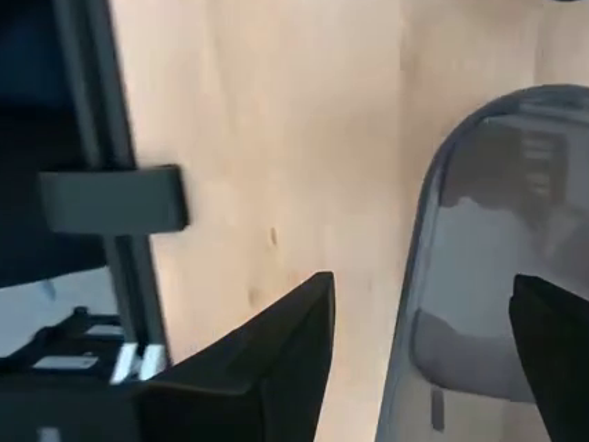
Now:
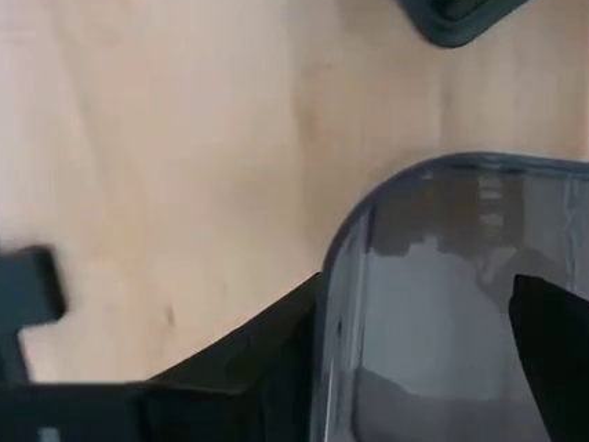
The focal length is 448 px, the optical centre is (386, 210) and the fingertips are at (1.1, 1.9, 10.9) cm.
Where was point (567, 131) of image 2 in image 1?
out of view
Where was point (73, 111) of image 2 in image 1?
[210, 48]
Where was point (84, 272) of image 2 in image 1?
[206, 190]
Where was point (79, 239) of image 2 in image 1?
[205, 161]
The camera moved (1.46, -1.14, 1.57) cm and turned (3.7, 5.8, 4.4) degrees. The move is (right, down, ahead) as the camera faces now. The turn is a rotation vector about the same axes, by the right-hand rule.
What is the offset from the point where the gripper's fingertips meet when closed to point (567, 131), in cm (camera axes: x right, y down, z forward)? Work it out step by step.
Same point in image 1: out of view, so can't triangulate
Estimated depth ~ 14.7 cm
Right of the camera = (x - centre x) * depth / focal length = (567 - 386) * 14.7 / 448 = 5.9 cm
Down from the camera = (y - centre y) * depth / focal length = (131 - 210) * 14.7 / 448 = -2.6 cm
From the fingertips = (right, down, depth) - fingertips = (5.9, -2.6, 14.7) - (1.1, 1.9, 10.9) = (4.8, -4.5, 3.8) cm
Between the fingers? no
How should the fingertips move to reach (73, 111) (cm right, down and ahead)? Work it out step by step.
Same point in image 1: (210, 48)
Lens distortion: small
Corrected for the turn = (210, 48) rotated by (-3.7, -5.8, -4.4) degrees = (148, 89)
Parallax in x = 148 - 73 = 75 px
Pixels from centre = 148 - 386 = -238 px
Depth = (focal length * move right - pixels from centre * move ahead) / parallax = (448 * 1.46 - (-238) * 1.57) / 75 = (654.08 - (-373.66)) / 75 = 1027.74 / 75 = 13.7 cm
Right of the camera = (x - centre x) * depth / focal length = (73 - 386) * 13.7 / 448 = -9.6 cm
Down from the camera = (y - centre y) * depth / focal length = (111 - 210) * 13.7 / 448 = -3.0 cm
From the fingertips = (right, down, depth) - fingertips = (-9.6, -3.0, 13.7) - (1.1, 1.9, 10.9) = (-10.7, -4.9, 2.8) cm
Between the fingers? no
